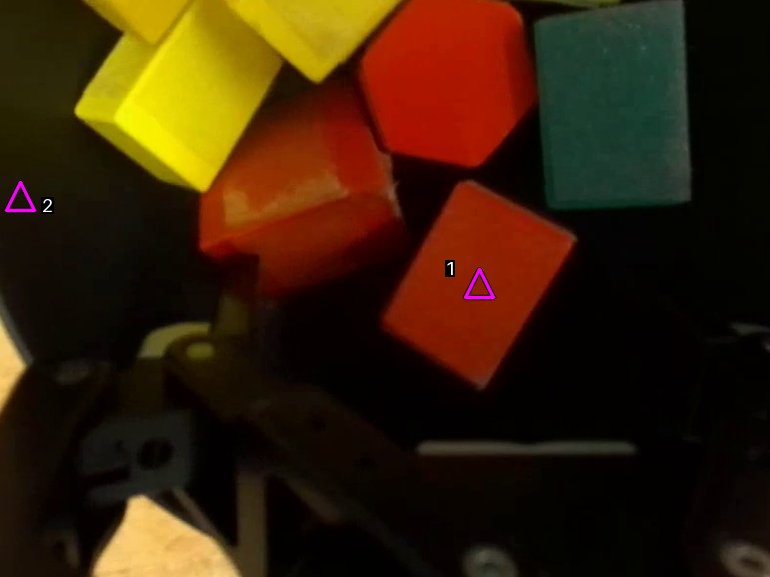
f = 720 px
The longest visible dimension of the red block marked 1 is 1.4 inches.
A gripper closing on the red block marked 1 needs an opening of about 1.0 inches.
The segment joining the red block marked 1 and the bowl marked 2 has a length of 3.5 inches.
